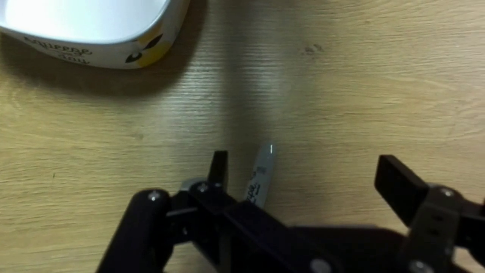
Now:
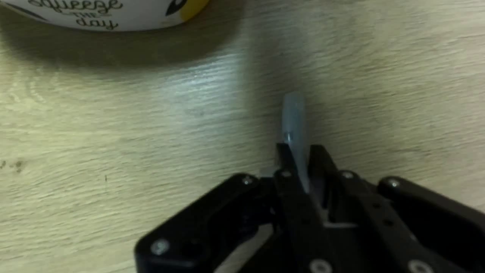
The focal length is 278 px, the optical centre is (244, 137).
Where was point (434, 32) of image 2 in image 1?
[327, 106]
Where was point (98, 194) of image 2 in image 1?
[44, 187]
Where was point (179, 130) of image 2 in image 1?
[120, 147]
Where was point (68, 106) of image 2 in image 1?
[38, 115]
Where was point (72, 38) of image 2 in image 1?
[54, 64]
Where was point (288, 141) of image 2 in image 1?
moved
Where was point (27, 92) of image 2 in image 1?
[8, 98]
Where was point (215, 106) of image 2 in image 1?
[153, 134]
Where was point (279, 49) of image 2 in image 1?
[210, 99]
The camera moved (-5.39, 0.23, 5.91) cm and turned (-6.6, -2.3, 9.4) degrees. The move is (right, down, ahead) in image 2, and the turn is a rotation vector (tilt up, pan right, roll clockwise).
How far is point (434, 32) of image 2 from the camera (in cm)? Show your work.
Same point in image 1: (327, 106)
Lens distortion: small
Without the rotation = (327, 106) rotated by (6.6, 2.3, -9.4) degrees = (332, 58)
Shift in x = 332 − 434 = -102 px
Pixels from centre = 332 − 244 = 88 px
Depth = (focal length × move right − pixels from centre × move ahead) ÷ shift = (278 × (-5.39) − 88 × 5.91) ÷ (-102) = (-1498.42 − 520.08) ÷ (-102) = -2018.5 ÷ (-102) = 19.8 cm
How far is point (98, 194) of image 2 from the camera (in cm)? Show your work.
Same point in image 1: (44, 187)
Lens distortion: small
Without the rotation = (44, 187) rotated by (6.6, 2.3, -9.4) degrees = (72, 183)
Shift in x = 72 − 98 = -26 px
Pixels from centre = 72 − 244 = -172 px
Depth = (focal length × move right − pixels from centre × move ahead) ÷ shift = (278 × (-5.39) − (-172) × 5.91) ÷ (-26) = (-1498.42 − (-1016.52)) ÷ (-26) = -481.9 ÷ (-26) = 18.5 cm
